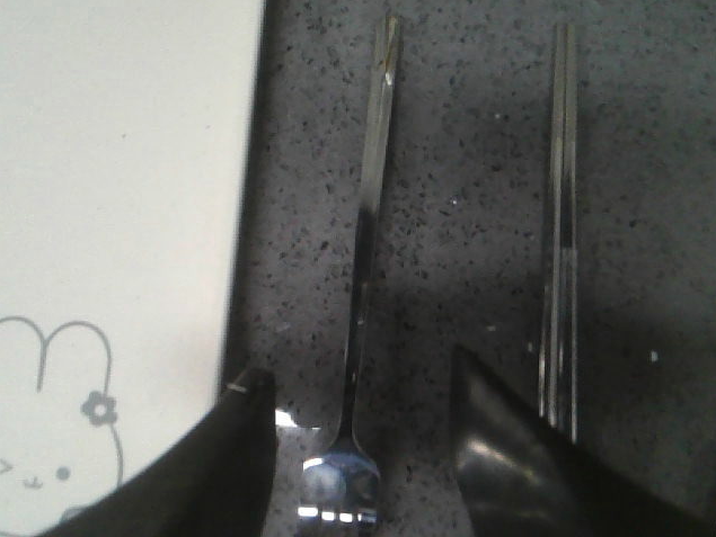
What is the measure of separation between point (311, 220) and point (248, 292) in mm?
32

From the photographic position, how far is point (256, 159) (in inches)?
7.39

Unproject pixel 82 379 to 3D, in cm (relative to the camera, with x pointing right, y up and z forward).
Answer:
(-9.1, -3.7, 18.5)

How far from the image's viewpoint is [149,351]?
0.184 meters

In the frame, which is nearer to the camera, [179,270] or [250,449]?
[250,449]

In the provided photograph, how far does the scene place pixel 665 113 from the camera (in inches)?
7.28

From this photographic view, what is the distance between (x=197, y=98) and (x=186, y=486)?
146 mm

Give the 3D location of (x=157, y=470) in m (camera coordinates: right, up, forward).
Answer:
(-0.028, -0.028, 0.078)

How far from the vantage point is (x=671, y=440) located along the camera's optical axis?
181 mm

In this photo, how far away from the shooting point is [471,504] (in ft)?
0.338

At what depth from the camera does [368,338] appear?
0.185 meters

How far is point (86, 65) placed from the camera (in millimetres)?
189

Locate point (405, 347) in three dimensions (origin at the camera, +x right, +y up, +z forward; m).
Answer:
(0.016, -0.026, 0.184)

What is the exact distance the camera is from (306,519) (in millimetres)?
182

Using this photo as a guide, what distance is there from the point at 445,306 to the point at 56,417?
133 mm

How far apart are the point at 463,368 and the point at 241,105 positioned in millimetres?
120

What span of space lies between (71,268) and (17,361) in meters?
0.035

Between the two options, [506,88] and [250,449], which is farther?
[506,88]

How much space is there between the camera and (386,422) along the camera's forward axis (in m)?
0.184

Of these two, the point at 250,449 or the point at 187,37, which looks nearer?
the point at 250,449

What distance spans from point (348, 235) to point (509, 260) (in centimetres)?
5.4
